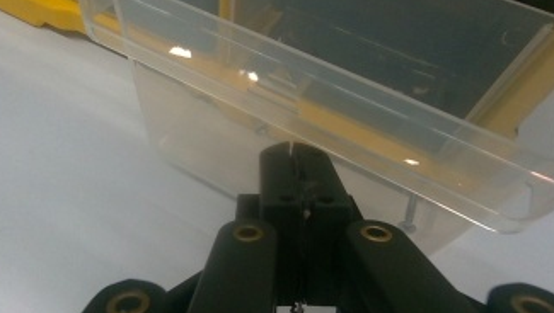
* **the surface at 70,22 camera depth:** 213 millimeters
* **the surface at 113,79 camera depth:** 212 millimeters
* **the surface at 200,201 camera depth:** 176 millimeters
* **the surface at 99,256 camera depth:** 153 millimeters
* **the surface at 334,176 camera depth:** 91 millimeters
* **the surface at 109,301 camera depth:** 58 millimeters
